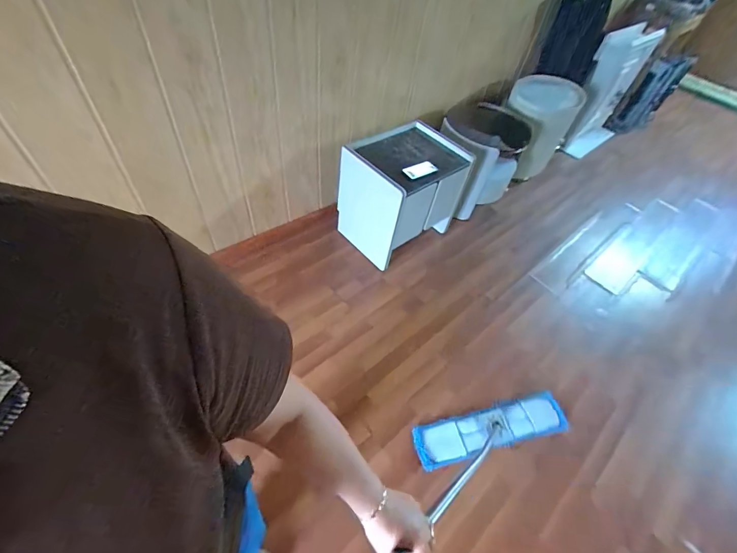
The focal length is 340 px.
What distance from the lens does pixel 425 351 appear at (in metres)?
1.50

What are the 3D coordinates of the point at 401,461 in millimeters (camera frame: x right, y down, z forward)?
(120, 667, 1235)

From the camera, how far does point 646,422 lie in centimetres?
132.7

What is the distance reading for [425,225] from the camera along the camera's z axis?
1.69 meters

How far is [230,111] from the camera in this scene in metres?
1.22

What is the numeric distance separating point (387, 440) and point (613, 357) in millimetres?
1048

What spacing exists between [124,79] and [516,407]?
5.587ft

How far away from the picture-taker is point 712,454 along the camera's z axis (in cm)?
120.2

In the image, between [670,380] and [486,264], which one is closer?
[670,380]

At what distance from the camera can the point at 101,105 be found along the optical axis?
1040mm

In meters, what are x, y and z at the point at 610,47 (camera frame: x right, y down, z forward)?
(1.474, -1.396, 2.085)

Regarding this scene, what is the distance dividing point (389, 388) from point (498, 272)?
855 millimetres

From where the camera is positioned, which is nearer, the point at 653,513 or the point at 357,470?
the point at 357,470

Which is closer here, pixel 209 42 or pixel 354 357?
pixel 209 42

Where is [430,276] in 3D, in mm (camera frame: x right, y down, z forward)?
(313, -1, 1735)

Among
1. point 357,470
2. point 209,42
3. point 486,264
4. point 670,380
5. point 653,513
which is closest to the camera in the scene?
point 357,470

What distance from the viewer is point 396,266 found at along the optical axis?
1761 mm

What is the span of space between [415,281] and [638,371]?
1.00 m

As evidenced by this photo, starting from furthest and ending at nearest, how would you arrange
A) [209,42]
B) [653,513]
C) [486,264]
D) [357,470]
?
[486,264] → [653,513] → [209,42] → [357,470]

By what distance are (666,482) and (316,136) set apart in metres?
1.91

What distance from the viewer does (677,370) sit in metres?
1.37

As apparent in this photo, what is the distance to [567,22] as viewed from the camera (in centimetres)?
204.6

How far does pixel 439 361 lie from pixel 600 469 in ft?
2.25
